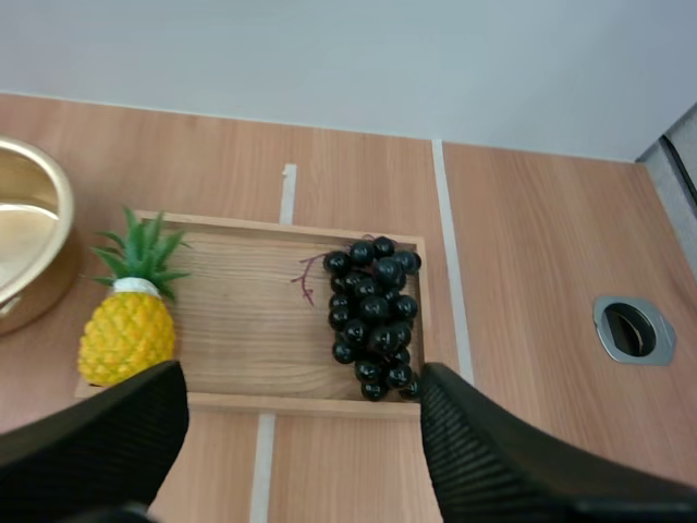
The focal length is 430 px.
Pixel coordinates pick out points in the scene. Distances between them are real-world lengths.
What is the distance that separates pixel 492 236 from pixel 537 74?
165 millimetres

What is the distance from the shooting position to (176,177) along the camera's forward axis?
421 millimetres

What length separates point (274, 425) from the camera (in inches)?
12.72

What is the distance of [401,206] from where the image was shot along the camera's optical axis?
1.444 feet

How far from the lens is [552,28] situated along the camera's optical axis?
37.5cm

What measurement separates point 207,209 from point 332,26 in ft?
0.665

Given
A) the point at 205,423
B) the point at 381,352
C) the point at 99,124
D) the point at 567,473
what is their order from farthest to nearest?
the point at 99,124 > the point at 205,423 > the point at 381,352 > the point at 567,473

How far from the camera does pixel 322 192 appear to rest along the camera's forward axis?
0.436 meters

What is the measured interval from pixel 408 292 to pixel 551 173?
0.818ft

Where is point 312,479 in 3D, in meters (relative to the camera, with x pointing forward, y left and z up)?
(0.309, 0.029, -0.158)

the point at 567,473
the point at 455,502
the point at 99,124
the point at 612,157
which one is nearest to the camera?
the point at 567,473

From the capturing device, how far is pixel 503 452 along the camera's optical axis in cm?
6.9

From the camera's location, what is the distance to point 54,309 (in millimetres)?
342

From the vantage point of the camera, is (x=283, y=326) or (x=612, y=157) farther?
(x=612, y=157)

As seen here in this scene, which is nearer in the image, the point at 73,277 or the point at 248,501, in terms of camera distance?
the point at 248,501

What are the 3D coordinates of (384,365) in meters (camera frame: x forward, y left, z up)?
(0.303, -0.024, -0.072)

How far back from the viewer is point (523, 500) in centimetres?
6.1

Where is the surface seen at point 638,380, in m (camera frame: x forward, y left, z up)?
(0.381, -0.261, -0.105)

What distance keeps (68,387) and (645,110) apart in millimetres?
606

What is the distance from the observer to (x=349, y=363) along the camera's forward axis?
1.032 ft

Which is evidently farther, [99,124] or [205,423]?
[99,124]

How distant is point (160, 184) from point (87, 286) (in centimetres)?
11.8

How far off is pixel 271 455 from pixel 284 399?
4.4 cm
